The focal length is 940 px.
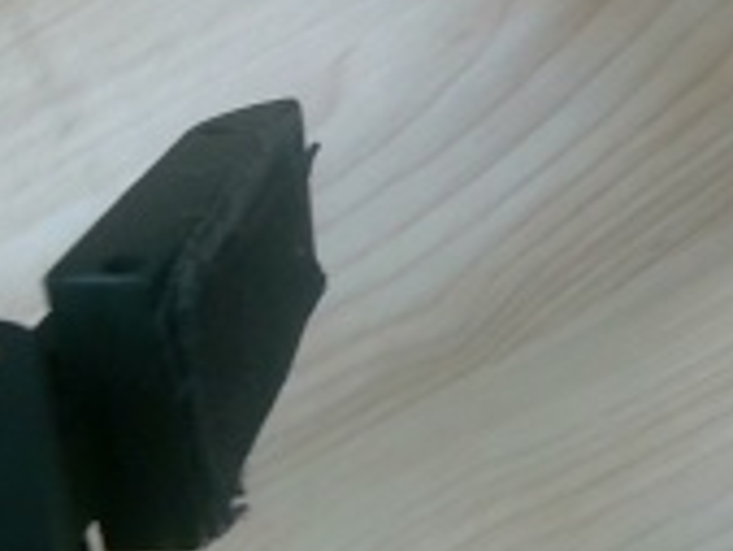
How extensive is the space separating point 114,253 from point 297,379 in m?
0.149

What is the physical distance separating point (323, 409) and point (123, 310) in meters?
0.150

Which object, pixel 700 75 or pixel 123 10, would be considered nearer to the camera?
pixel 700 75

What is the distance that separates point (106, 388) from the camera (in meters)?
0.081

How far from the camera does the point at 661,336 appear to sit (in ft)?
0.684

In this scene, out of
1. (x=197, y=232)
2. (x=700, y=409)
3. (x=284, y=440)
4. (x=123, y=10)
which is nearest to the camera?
(x=197, y=232)

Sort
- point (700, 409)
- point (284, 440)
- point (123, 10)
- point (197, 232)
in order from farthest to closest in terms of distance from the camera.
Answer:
point (123, 10)
point (284, 440)
point (700, 409)
point (197, 232)

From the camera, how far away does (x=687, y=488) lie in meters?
0.203

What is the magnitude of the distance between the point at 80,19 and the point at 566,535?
0.576 ft

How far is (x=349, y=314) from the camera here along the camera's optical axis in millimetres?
226

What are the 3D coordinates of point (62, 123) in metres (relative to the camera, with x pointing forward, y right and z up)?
(0.251, -0.074, 0.039)

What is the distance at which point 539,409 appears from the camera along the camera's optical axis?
0.213 meters

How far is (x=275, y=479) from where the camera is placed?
0.225 metres

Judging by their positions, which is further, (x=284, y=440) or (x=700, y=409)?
(x=284, y=440)

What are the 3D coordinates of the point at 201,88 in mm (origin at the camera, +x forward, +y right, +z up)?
(243, -40, 47)

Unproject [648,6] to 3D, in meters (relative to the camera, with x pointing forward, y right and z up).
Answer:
(0.219, 0.069, 0.066)

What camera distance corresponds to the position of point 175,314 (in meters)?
0.078

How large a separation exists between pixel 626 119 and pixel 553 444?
3.06 inches

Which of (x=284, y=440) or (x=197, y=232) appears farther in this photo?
(x=284, y=440)

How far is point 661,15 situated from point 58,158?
15.3cm

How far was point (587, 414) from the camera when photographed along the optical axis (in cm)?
21.0

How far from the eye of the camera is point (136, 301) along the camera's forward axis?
7.7 centimetres
